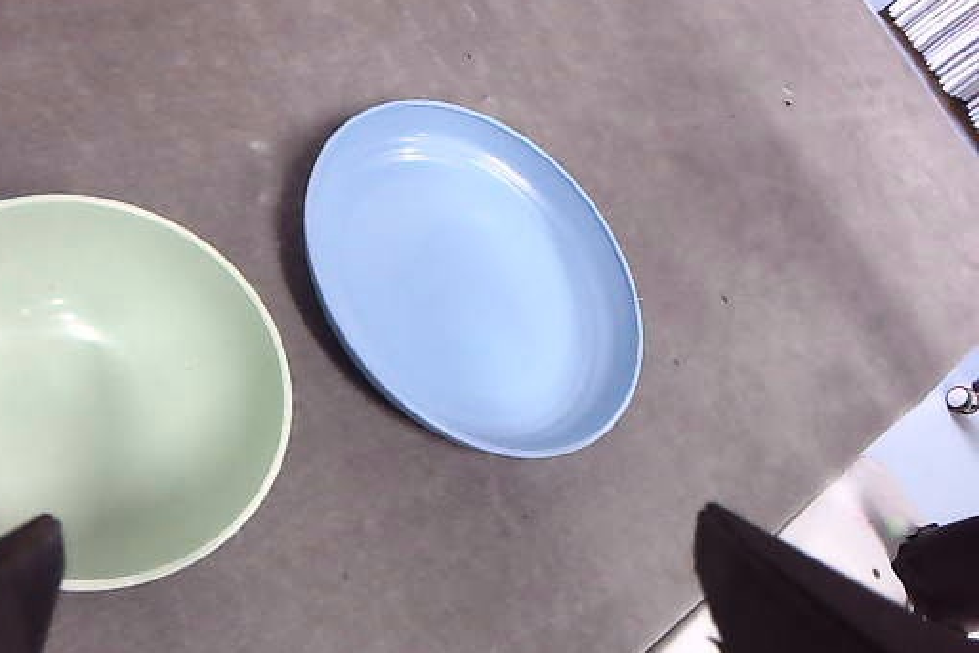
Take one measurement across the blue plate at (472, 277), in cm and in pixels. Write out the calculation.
Actual span ~ 19.7 cm
Edge pixels: (331, 138), (614, 421)
Span in pixels = sqrt((614 - 331)**2 + (421 - 138)**2) = 400 px
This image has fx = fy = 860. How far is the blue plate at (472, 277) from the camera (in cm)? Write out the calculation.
Distance from the camera = focal length * actual span / span in pixels = 860 * 19.7 / 400 = 42.4 cm
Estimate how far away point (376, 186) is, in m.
0.44
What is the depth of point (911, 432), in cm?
59.9
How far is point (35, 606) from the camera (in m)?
0.11
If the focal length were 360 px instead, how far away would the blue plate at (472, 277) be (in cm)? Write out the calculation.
Distance from the camera = focal length * actual span / span in pixels = 360 * 19.7 / 400 = 17.7 cm
